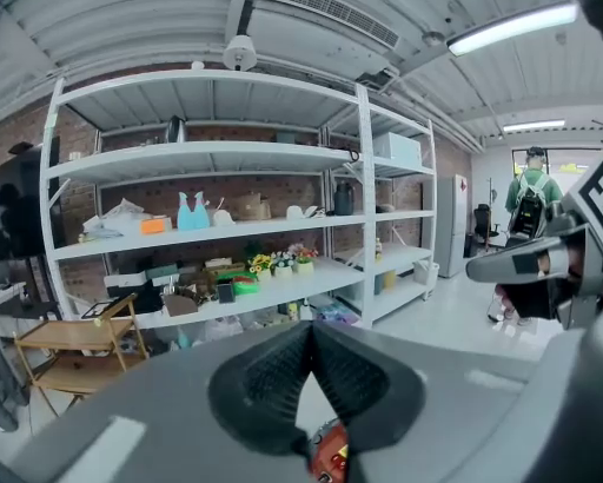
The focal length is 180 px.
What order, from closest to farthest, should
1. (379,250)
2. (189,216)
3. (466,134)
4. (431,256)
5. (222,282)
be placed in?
1. (189,216)
2. (222,282)
3. (379,250)
4. (431,256)
5. (466,134)

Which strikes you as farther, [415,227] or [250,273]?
[415,227]

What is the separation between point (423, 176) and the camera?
232.2 centimetres

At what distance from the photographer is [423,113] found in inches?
74.34

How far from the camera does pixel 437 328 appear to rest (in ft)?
4.060

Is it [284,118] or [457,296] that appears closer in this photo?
[284,118]

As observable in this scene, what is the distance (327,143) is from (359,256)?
3.631ft

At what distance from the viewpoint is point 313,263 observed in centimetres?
151.4

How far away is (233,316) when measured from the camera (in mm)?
1296

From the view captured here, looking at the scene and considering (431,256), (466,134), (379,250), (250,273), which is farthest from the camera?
(466,134)

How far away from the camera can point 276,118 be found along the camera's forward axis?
4.176ft

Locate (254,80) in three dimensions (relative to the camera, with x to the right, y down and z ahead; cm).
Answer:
(-25.6, -83.6, 73.0)

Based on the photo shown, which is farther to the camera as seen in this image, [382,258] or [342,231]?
[342,231]

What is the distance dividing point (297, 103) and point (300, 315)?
4.974 feet

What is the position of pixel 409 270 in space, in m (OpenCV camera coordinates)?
(1.612, 0.439, 2.382)

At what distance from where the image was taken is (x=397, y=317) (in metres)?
1.514

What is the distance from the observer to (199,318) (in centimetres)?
80.8

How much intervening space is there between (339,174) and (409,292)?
1.399 metres

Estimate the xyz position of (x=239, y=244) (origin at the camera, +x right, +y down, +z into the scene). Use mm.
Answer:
(-521, 25, 1466)

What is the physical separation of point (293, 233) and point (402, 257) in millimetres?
1022

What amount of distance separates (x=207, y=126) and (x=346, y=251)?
173.3cm

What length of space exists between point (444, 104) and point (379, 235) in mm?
2703

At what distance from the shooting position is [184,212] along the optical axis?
799 millimetres
